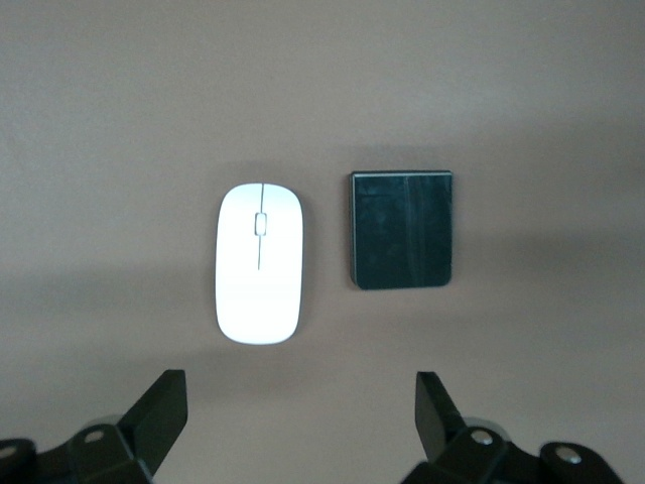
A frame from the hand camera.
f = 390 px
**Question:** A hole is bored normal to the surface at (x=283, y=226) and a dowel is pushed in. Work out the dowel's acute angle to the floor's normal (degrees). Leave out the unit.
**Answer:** 7

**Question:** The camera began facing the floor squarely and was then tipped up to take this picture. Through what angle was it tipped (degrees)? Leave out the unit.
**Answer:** 7

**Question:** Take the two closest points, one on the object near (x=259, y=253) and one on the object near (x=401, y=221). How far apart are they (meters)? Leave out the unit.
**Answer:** 0.035

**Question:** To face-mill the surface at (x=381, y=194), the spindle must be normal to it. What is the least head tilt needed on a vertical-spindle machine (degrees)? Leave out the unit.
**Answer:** 0

